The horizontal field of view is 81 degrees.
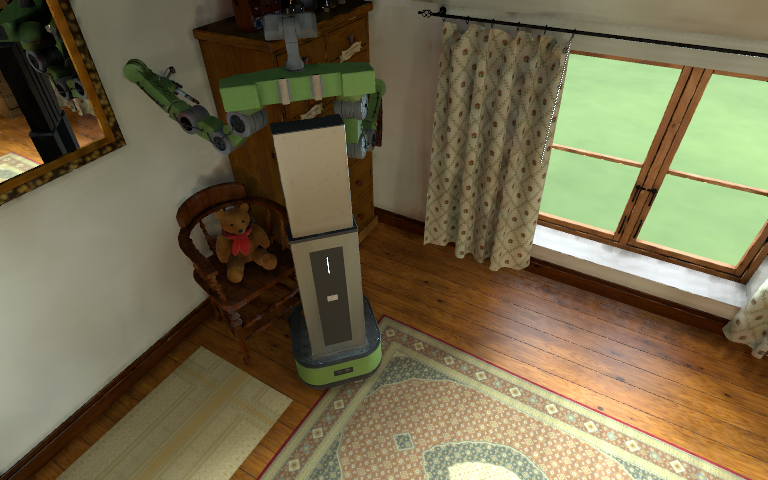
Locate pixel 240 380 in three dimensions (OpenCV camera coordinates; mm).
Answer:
(-775, 759, 2408)

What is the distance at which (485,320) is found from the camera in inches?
107.07

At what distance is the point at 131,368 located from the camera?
235.4 centimetres

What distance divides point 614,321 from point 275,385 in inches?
79.70

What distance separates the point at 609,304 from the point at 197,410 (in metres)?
2.48

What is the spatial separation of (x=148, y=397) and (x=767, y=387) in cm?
325.8

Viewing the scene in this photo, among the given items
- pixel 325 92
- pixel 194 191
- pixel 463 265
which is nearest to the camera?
pixel 325 92

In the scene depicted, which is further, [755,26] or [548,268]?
[548,268]

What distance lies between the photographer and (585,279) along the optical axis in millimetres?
2848

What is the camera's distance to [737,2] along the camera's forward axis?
162.7 cm

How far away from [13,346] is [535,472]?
7.501 feet

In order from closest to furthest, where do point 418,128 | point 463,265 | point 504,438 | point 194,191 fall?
point 504,438 → point 194,191 → point 418,128 → point 463,265

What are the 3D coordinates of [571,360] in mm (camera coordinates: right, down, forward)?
(1048, 674, 2494)

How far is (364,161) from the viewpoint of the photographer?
3.00 meters

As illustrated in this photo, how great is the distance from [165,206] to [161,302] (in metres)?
0.54

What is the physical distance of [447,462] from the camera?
2067mm

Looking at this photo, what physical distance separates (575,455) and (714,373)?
1001 mm

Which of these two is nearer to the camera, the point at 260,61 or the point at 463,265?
the point at 260,61

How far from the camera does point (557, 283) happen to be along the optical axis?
295.6 centimetres

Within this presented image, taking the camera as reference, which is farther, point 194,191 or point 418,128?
point 418,128

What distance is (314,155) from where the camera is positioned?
5.133 feet

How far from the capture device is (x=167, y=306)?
96.75 inches

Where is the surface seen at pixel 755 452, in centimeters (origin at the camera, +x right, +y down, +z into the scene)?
(174.5, 99.8, 209.5)
